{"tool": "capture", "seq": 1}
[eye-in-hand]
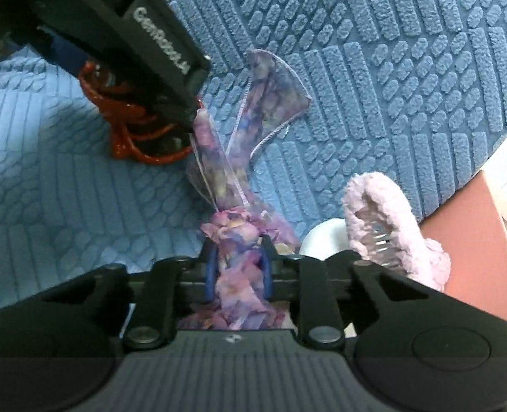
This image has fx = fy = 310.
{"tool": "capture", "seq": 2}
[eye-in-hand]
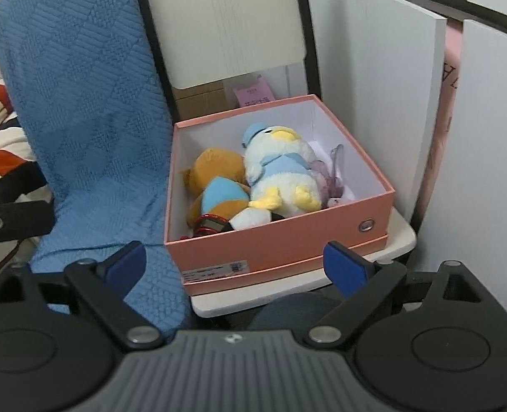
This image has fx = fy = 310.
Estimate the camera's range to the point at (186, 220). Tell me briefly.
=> 503 mm, roughly.
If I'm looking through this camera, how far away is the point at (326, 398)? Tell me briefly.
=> About 45 mm from the camera.
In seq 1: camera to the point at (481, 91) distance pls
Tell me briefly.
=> 137 mm, roughly.
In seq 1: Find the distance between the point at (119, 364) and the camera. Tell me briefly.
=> Close to 50 mm.
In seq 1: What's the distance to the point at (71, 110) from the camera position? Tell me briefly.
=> 174 mm from the camera.
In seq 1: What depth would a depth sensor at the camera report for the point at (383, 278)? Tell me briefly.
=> The depth is 85 mm.
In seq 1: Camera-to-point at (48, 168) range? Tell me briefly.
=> The point at (48, 168) sits about 148 mm away.
